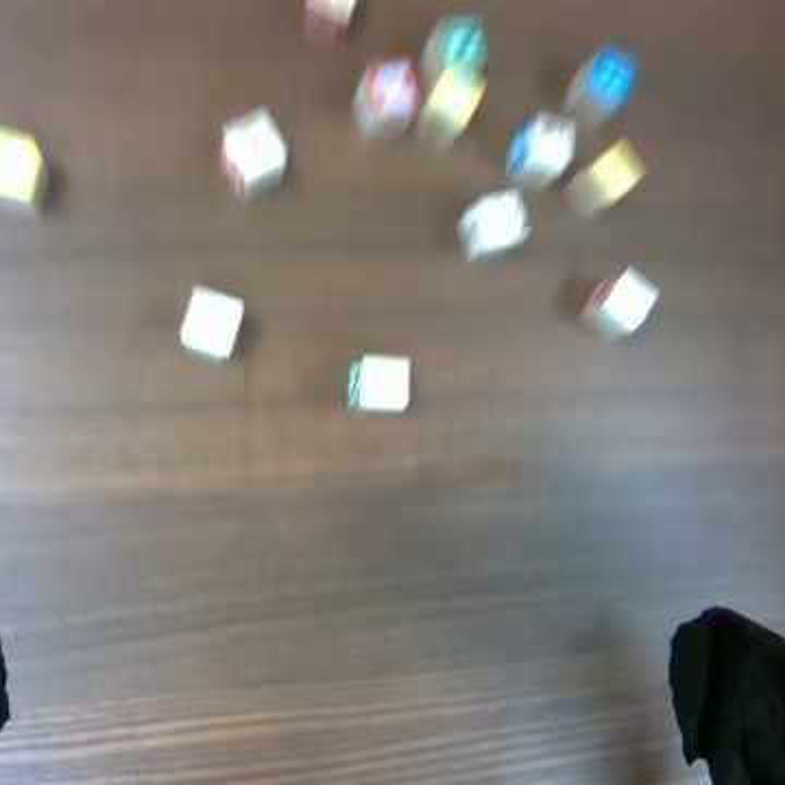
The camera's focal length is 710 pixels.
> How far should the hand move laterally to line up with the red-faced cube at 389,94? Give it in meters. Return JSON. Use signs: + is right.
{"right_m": 0.025}
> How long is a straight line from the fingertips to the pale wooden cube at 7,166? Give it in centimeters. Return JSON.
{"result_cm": 38.7}
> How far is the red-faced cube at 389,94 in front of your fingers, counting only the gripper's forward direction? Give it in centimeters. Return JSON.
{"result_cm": 42.3}
